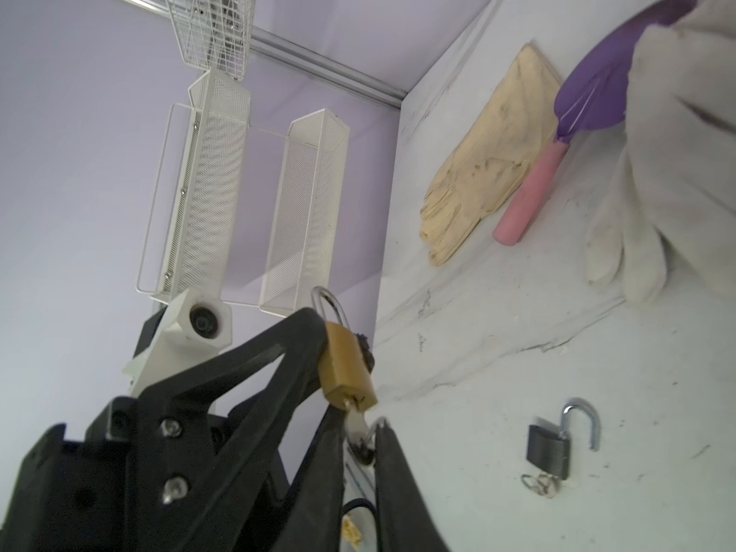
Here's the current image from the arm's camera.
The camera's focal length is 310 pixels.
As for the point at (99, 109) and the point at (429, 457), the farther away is the point at (99, 109).
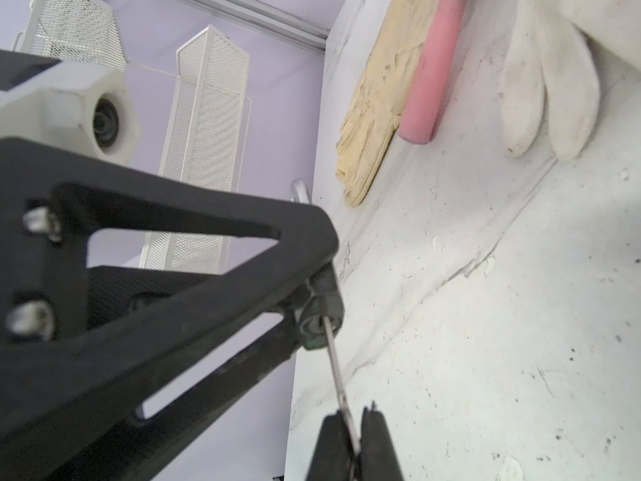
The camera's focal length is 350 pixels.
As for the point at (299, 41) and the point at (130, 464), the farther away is the point at (299, 41).
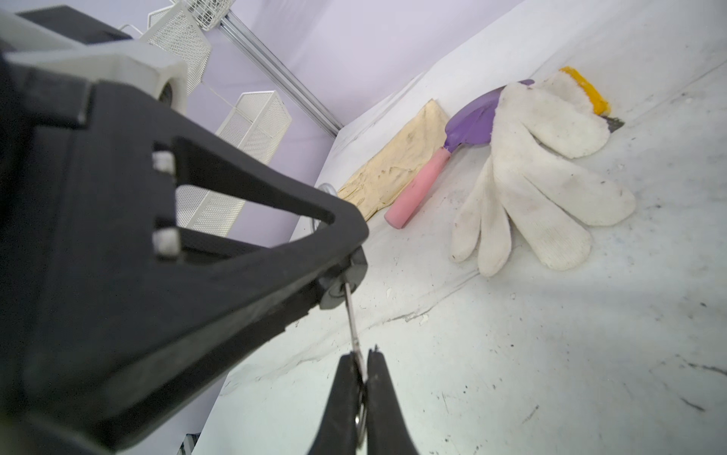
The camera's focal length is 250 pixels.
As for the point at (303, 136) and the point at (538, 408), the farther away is the point at (303, 136).
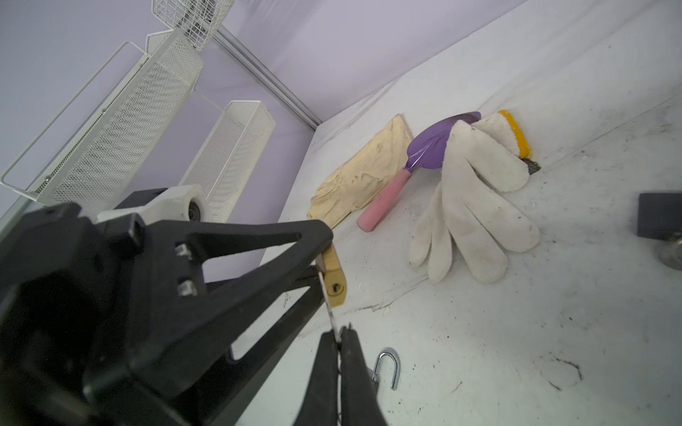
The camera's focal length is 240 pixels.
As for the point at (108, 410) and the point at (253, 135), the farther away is the point at (253, 135).
